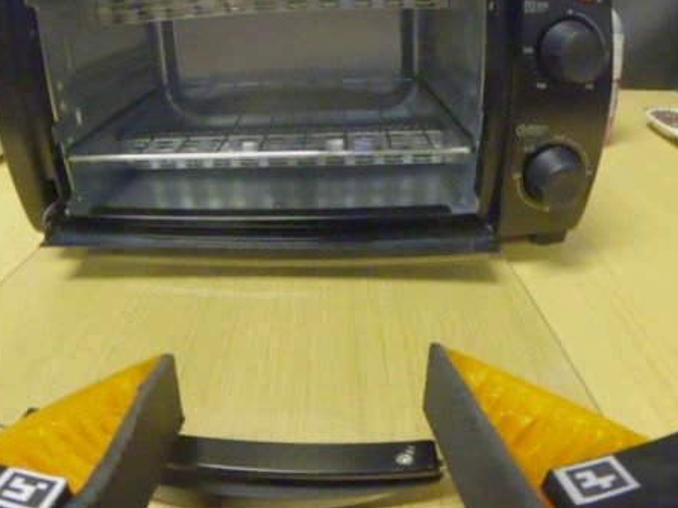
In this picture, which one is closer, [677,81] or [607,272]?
[607,272]

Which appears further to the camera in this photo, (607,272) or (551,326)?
(607,272)

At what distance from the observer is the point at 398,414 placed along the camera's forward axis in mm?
203

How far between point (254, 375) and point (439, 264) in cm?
13.4

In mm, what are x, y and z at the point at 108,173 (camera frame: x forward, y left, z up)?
(273, 139, 52)

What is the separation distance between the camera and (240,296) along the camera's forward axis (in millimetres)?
270

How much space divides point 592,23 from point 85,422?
10.88 inches

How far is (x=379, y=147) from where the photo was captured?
267 millimetres

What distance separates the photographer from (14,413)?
0.192 meters

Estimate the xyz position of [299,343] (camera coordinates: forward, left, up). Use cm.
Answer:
(24.1, 1.9, -5.1)

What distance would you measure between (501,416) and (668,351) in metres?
0.170

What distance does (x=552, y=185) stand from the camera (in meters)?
0.252

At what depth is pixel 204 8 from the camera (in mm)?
254

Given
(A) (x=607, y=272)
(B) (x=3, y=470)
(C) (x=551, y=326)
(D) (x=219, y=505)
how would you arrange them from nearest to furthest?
(B) (x=3, y=470)
(D) (x=219, y=505)
(C) (x=551, y=326)
(A) (x=607, y=272)

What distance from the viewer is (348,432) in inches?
7.75

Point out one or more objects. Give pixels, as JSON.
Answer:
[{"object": "glass door", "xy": [234, 335]}, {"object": "open toaster oven", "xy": [304, 93]}]

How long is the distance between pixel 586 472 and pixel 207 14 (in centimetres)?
30.7

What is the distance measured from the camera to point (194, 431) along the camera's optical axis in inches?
7.71
